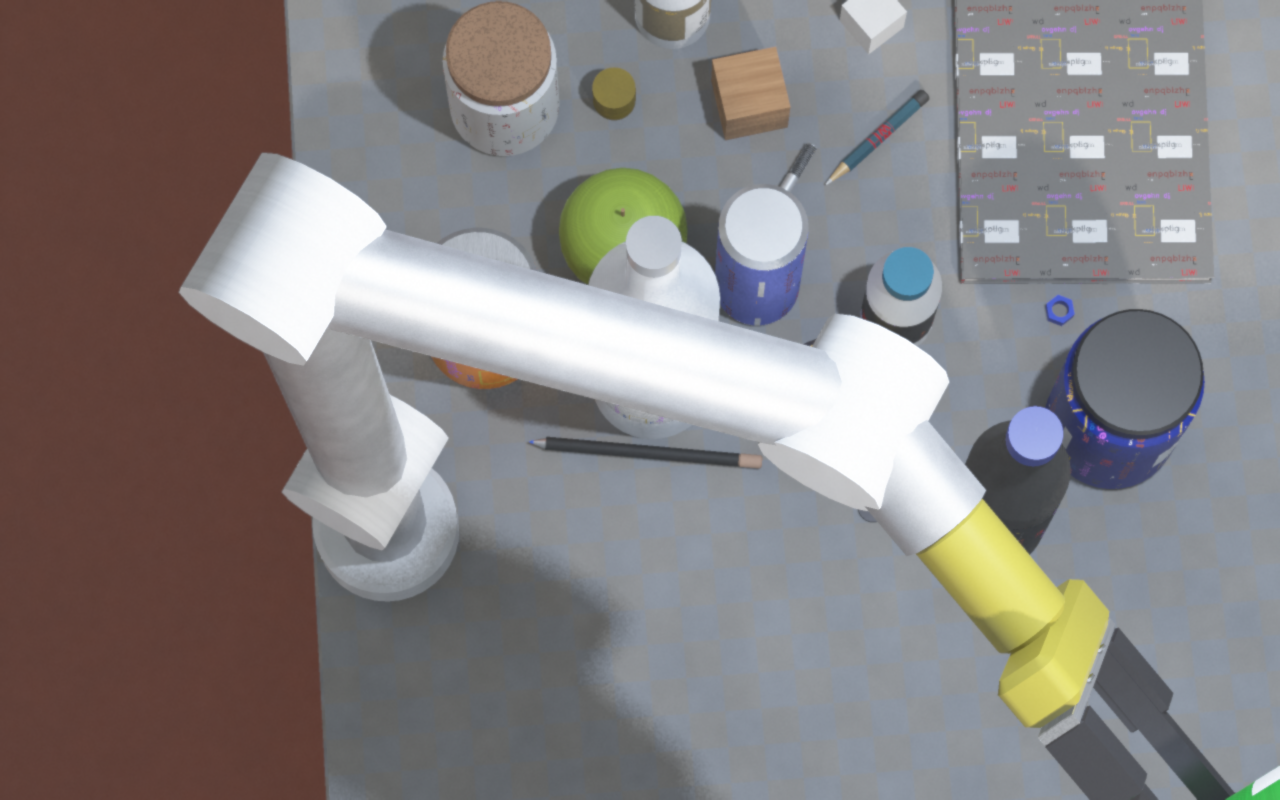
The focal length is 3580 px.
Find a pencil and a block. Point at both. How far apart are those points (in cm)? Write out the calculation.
Pencil: pixel (880, 134), depth ≈ 225.3 cm
Block: pixel (750, 93), depth ≈ 222.6 cm
Difference in the image plane ≈ 8.6 cm
Depth difference = 225.3 − 222.6 = 2.7 cm
Distance = √(difference in the image plane² + depth difference²) = √(8.6² + 2.7²) = 9.0 cm
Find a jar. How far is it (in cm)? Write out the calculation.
Position in the image: (501, 78)
Edges: (445, 82), (556, 74)
Size in pixels = √((556 − 445)² + (82 − 74)²) = 111 px
True size ≈ 6.7 cm
Depth = focal length × true size ÷ size in pixels = 3580 × 6.7 ÷ 111 = 216.1 cm
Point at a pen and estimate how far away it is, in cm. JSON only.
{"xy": [649, 452], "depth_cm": 220.4}
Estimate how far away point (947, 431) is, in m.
2.216
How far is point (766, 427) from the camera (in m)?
1.706
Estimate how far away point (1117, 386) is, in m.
2.080
